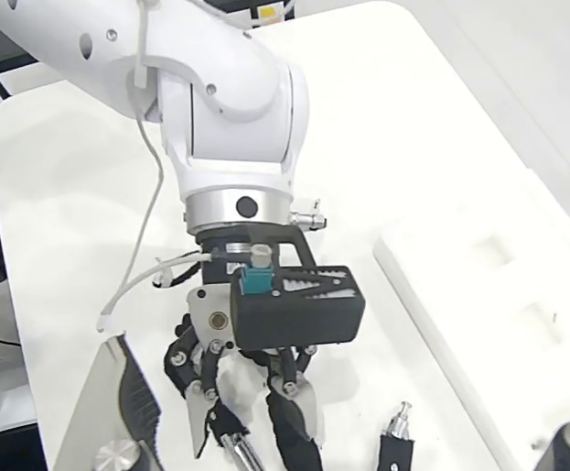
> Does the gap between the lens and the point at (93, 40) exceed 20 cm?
Yes.
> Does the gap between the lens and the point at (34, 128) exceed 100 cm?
No.
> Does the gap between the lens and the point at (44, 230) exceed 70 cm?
No.
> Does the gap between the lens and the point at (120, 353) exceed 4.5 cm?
Yes.
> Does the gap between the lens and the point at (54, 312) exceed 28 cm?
Yes.
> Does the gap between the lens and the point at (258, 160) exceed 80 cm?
No.
